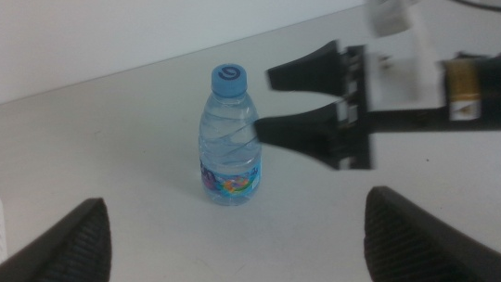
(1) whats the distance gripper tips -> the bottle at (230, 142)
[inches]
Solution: 11.3
